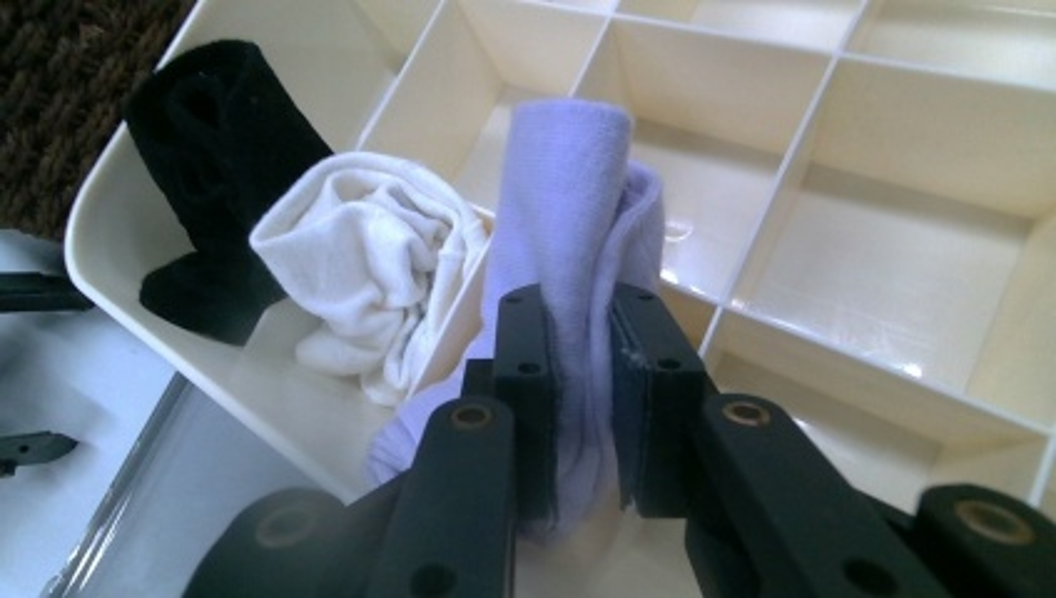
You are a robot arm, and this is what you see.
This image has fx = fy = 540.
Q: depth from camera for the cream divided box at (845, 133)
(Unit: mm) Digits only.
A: 142
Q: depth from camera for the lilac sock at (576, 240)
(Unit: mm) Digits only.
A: 92
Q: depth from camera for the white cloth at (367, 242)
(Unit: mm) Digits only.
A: 143
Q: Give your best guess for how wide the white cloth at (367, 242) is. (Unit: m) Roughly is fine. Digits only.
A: 0.05
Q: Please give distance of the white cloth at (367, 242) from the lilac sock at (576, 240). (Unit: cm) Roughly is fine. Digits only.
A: 7
